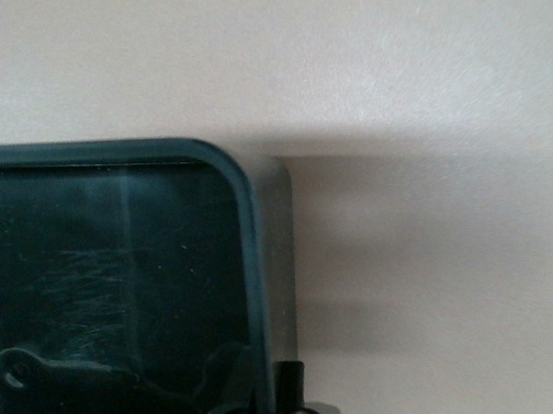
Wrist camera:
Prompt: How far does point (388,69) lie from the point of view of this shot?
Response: Depth: 19.4 centimeters.

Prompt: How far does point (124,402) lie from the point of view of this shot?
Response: Depth: 19.9 centimeters.

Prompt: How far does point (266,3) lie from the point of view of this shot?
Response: Depth: 20.1 centimeters.

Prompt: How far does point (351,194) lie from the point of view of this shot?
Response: Depth: 20.7 centimeters.

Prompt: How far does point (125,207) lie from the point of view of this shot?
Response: Depth: 18.3 centimeters.

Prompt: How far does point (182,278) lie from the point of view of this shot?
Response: Depth: 18.7 centimeters.

